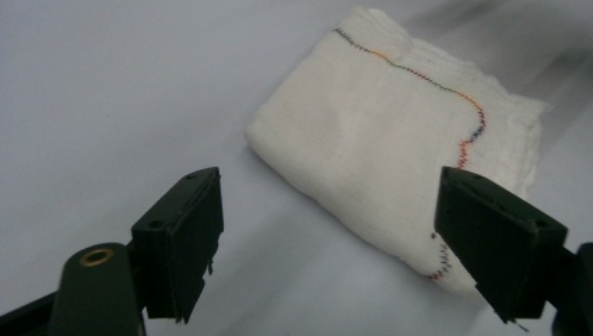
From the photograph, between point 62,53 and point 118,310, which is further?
point 62,53

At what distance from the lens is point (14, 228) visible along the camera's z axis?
133 mm

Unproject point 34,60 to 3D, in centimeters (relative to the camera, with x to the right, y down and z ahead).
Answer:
(-15.9, -6.5, 18.3)

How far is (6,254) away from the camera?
0.420 feet

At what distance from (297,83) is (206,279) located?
0.118 m

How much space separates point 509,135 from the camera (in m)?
0.188

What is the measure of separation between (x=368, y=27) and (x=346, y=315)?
18.1cm

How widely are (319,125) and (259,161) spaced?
1.52 inches

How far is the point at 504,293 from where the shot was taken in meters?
0.072

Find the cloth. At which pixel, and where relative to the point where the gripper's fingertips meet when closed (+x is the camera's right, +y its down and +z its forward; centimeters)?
(406, 161), offset (4.9, -1.1, 4.8)

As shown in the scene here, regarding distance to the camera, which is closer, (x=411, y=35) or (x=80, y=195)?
(x=80, y=195)

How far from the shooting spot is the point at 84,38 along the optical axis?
0.196m

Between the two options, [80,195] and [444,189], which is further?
[80,195]

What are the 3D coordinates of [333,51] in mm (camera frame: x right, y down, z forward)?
(23, -75, 194)

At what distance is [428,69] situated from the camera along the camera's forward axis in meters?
0.203

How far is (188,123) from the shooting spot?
0.170 meters

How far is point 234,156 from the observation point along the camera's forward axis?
163 millimetres

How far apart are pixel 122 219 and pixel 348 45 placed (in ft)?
0.541
